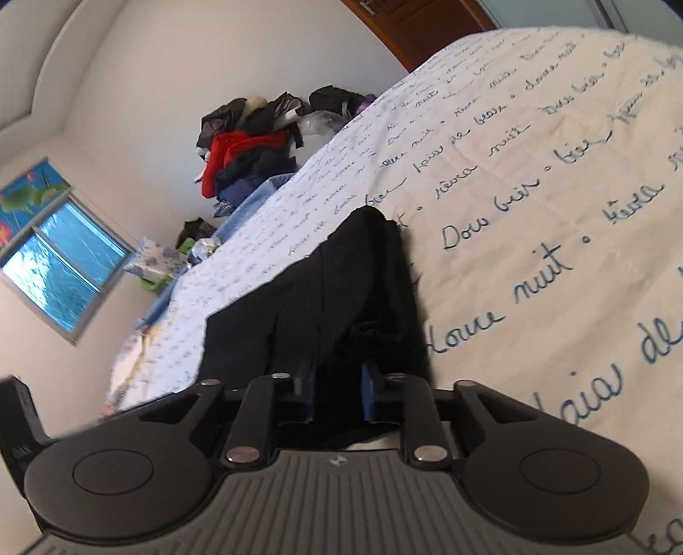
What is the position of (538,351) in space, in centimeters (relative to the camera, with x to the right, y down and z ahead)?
(7.6, 2.5, 10.4)

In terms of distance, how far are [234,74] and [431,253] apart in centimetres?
252.8

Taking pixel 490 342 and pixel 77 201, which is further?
pixel 77 201

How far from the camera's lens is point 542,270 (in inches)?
4.81

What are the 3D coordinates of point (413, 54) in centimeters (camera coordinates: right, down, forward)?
(52.2, -166.0, 179.1)

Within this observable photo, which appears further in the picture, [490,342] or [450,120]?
[450,120]

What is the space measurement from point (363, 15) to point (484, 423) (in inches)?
98.19

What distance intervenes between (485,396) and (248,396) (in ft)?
0.219

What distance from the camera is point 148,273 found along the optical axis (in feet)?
7.350

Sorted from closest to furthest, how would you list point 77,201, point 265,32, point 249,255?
point 249,255, point 265,32, point 77,201

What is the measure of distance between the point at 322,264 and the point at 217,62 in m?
2.549

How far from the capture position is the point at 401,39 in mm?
1724

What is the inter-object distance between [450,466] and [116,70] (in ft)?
10.737

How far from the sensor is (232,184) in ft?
6.000

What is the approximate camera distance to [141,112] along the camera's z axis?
6.798 feet

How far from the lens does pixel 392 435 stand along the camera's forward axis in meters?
0.118

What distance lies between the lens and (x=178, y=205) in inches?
107.08

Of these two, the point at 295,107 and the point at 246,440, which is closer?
the point at 246,440

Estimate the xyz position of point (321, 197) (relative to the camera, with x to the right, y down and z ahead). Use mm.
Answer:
(-27, -132, 455)

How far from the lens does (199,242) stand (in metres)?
1.189

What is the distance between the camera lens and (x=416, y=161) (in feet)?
0.939

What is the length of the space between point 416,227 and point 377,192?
10.1 cm

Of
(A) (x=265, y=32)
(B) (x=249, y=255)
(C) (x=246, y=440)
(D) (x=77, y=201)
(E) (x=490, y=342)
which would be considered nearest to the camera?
(C) (x=246, y=440)
